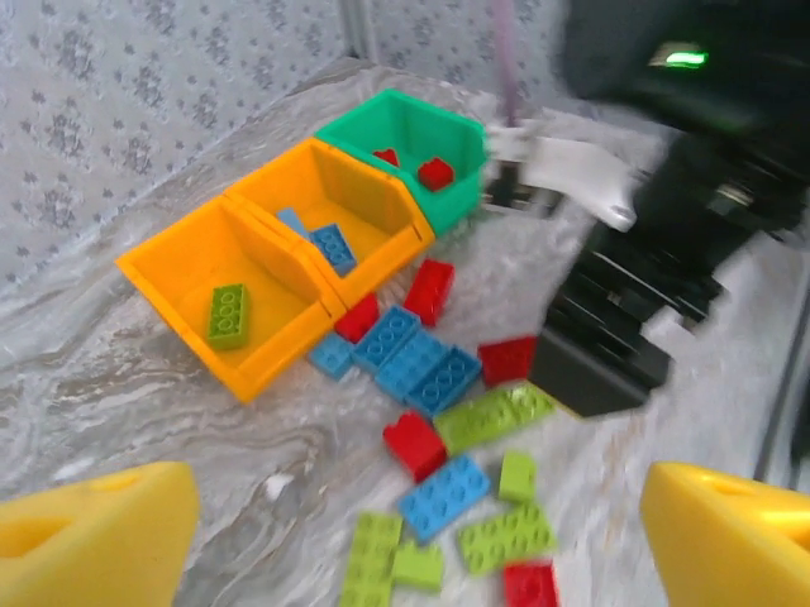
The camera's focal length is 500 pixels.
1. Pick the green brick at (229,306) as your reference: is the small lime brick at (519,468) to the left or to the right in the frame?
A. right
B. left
A
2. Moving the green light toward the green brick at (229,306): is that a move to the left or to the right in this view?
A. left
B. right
A
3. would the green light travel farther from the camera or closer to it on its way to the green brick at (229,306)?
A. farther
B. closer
A
